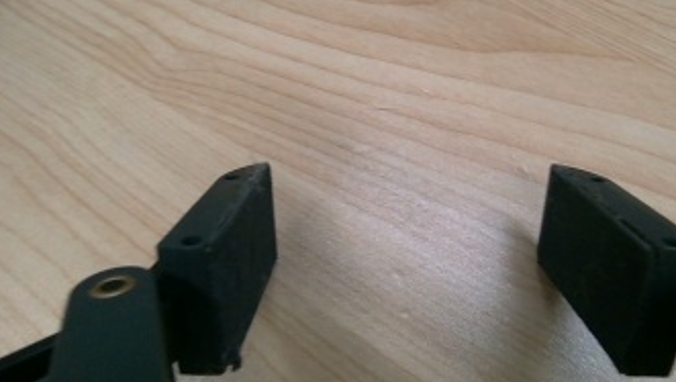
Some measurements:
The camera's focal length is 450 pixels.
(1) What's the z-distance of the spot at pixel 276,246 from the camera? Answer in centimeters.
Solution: 11.0 cm
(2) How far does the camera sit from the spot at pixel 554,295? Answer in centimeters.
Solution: 9.9 cm
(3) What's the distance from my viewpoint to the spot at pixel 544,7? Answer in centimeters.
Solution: 14.2 cm
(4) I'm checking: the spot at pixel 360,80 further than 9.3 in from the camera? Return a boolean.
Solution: false
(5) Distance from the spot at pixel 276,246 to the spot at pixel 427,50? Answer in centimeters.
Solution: 7.6 cm
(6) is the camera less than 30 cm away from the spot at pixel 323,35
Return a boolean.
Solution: true
